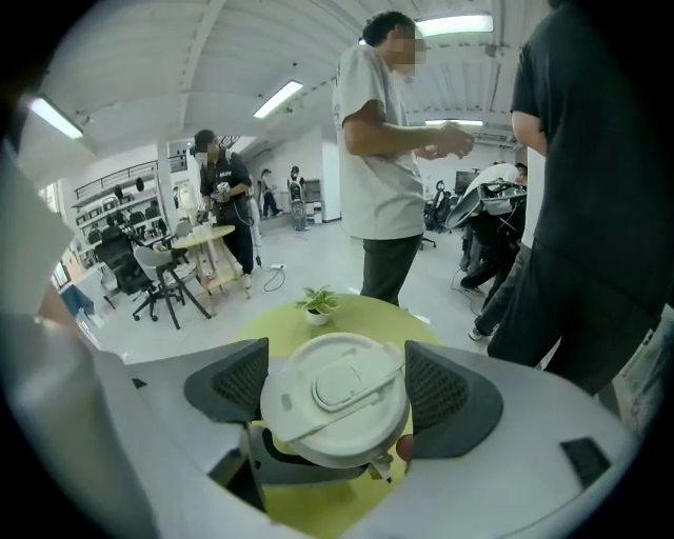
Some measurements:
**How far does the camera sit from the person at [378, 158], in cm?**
about 37.3 cm

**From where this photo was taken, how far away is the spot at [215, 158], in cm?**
about 112.1 cm

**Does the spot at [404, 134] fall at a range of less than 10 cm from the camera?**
no

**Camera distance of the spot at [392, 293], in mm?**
about 565 mm

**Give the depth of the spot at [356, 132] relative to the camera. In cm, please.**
about 30.4 cm

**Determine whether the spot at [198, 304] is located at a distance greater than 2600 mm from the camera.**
no

